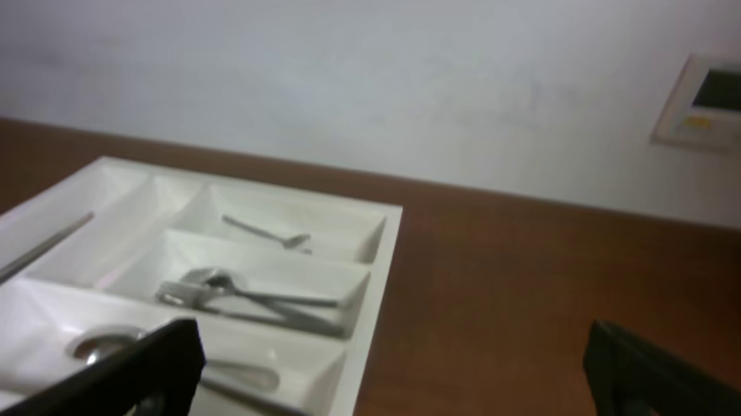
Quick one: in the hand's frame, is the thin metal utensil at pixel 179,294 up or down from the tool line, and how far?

down 20.9 cm

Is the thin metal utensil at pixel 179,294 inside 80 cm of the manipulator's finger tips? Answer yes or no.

yes

